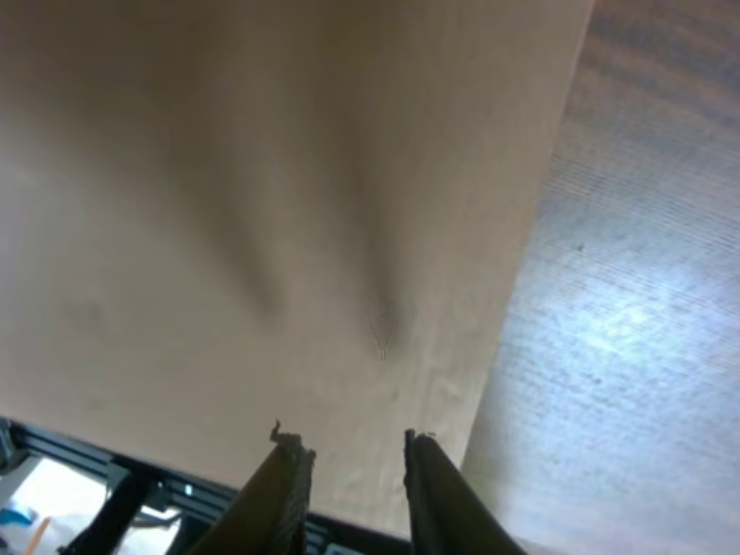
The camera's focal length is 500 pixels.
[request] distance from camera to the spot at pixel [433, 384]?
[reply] 18.2 centimetres
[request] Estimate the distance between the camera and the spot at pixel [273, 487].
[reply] 7.1 centimetres
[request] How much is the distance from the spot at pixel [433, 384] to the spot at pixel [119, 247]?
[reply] 12.6 centimetres
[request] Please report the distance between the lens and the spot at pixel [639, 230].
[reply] 19.9 centimetres
